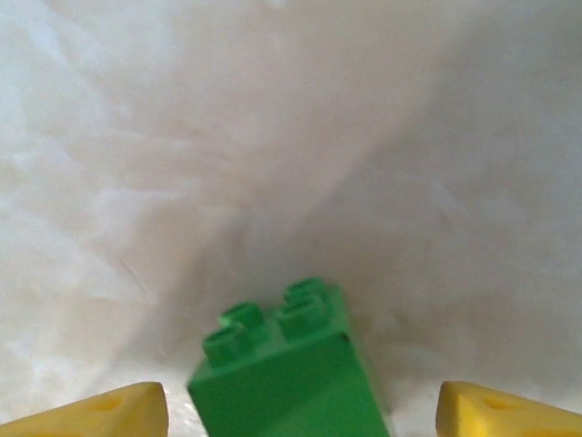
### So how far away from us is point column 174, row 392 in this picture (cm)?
roughly 11.3 cm

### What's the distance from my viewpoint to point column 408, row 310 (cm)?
roughly 10.7 cm

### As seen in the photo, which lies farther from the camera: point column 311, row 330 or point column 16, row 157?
point column 16, row 157

